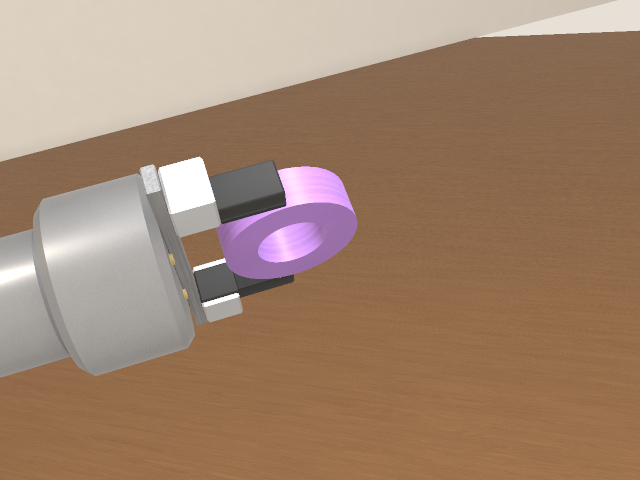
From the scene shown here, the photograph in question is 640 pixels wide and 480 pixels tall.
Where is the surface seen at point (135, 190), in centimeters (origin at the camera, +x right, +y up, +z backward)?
(-7.5, 2.0, -32.5)

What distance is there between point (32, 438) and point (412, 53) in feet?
10.09

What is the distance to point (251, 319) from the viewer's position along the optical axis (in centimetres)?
213.9

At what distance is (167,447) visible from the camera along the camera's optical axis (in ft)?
5.67

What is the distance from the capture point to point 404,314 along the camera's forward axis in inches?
81.05

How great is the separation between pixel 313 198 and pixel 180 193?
0.188ft

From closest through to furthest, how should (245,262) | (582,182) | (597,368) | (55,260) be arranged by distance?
1. (55,260)
2. (245,262)
3. (597,368)
4. (582,182)

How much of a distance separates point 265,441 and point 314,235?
1406 mm

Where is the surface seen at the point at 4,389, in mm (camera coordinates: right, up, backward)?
(-796, -377, -2008)

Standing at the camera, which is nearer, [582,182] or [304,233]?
[304,233]

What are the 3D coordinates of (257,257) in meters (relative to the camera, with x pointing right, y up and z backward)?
(-0.028, -0.008, -0.356)

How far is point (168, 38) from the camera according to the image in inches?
146.32

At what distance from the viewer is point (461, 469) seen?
61.06 inches

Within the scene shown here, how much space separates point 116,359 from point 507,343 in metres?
1.66

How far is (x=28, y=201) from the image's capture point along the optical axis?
313.2 centimetres

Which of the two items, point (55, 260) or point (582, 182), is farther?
point (582, 182)

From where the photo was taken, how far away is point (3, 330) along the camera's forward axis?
0.32 metres

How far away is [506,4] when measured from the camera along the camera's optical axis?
4393mm

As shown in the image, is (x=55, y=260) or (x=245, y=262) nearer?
(x=55, y=260)

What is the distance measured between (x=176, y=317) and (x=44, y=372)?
187.5cm

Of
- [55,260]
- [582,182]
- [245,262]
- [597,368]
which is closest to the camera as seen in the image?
[55,260]

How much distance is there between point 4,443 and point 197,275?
64.56 inches

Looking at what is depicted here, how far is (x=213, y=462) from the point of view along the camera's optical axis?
1.67m
